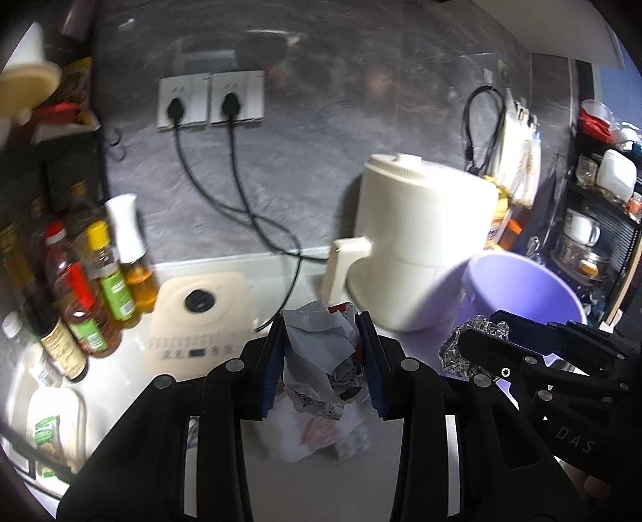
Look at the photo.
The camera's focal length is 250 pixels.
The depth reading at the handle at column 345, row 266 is 37.2 cm.
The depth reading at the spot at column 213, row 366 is 27.2 cm.
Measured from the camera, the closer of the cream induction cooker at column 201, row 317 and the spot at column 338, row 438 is the spot at column 338, row 438.
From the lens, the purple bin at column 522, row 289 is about 29.3 cm away.
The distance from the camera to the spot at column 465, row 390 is 6.2 cm.
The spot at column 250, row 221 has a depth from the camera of 44.0 cm.
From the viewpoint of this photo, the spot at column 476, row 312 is 22.1 cm away.
